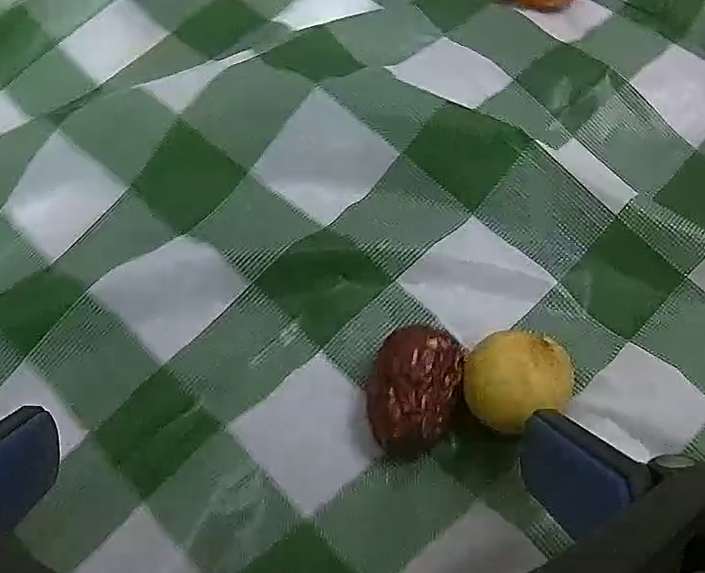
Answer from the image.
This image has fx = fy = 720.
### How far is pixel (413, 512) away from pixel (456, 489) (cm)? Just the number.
1.2

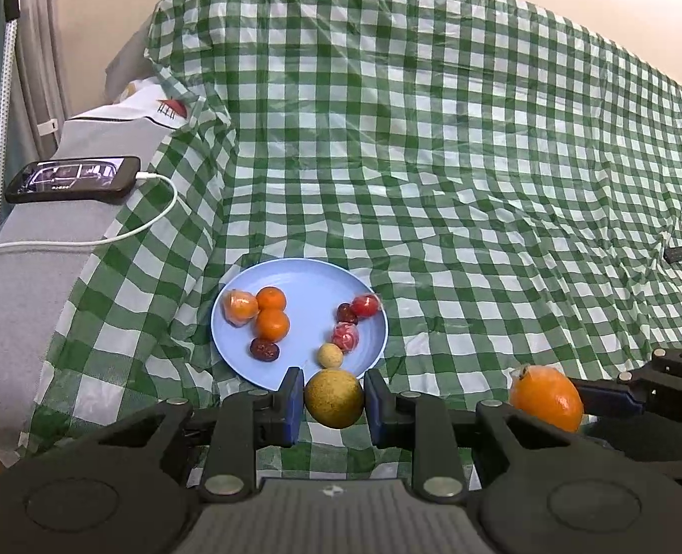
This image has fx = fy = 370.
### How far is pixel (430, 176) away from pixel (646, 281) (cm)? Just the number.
52.2

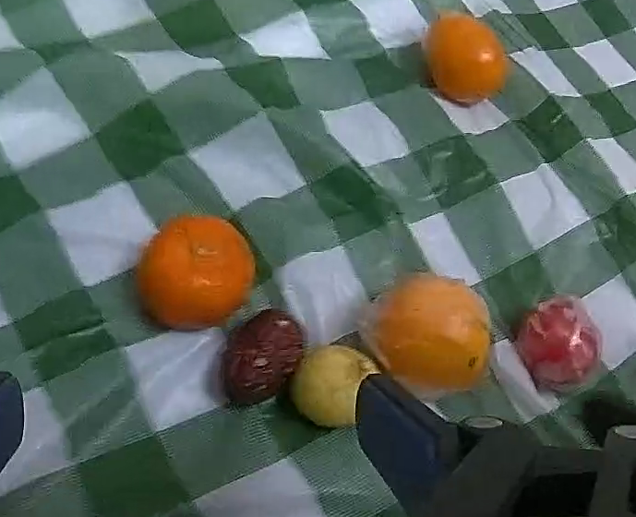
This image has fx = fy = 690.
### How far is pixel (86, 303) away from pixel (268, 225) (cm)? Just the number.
6.9

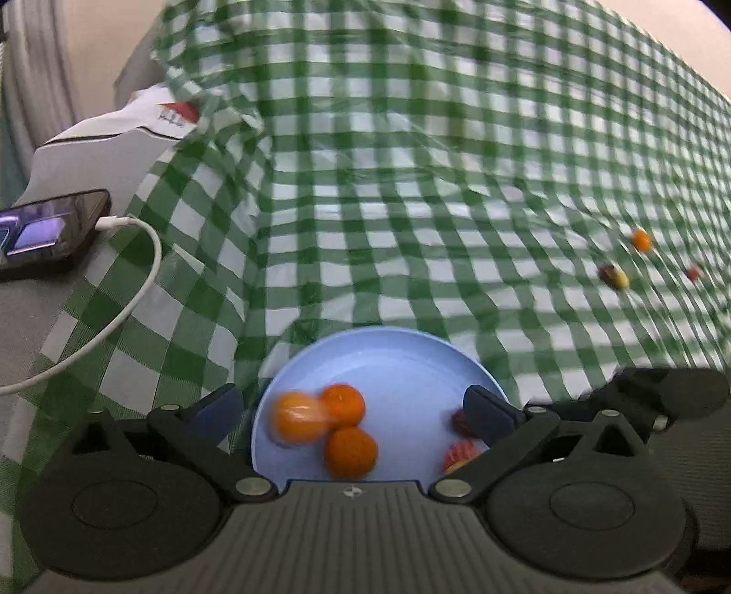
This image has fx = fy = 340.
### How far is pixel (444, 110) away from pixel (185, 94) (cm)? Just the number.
38.2

